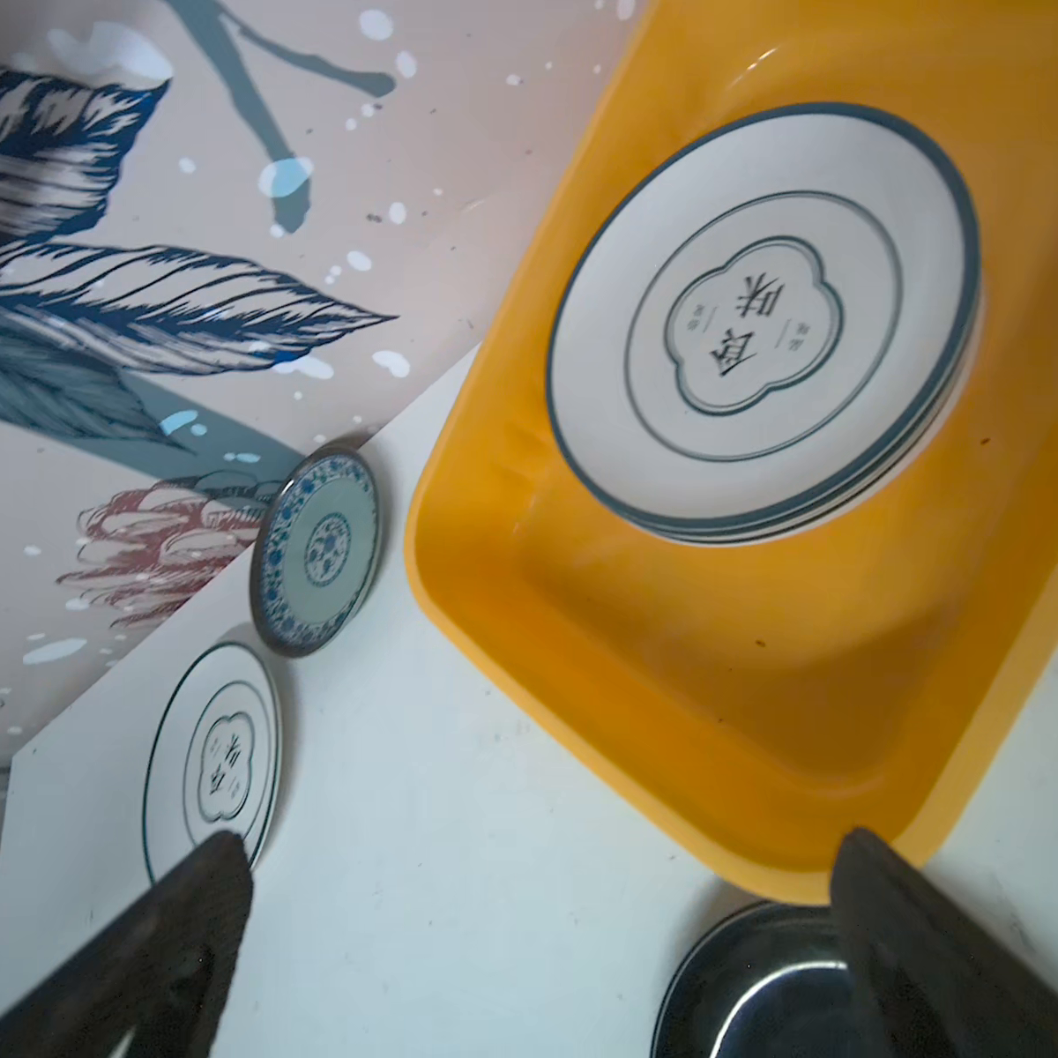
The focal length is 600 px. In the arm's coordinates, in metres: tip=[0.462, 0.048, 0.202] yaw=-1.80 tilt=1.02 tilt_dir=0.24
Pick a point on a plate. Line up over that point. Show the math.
Plate: at (765, 343)
Going straight down, the gripper lands at: (790, 817)
Gap right in the picture ≈ 0.021 m (measured parallel to the ground, though from here the point appears left of the landing spot)
Gap up in the picture ≈ 0.168 m
Picture right, in the arm's axes = (cos(yaw), sin(yaw)) = (cos(-1.80), sin(-1.80)) = (-0.227, -0.974)
Picture up, in the arm's axes = (-sin(yaw), cos(yaw)) = (0.974, -0.227)
Move = gap right × picture right + gap up × picture up = 0.021 × (-0.227, -0.974) + 0.168 × (0.974, -0.227) = (0.159, -0.059) m
Goal = tip + move = (0.462, 0.048) + (0.159, -0.059) = (0.621, -0.011) m
Length of the move = √(0.159² + (-0.059)²) = 0.170 m
Lined up to begin with (within 0.02 m)? 0.170 ≥ 0.02, so no
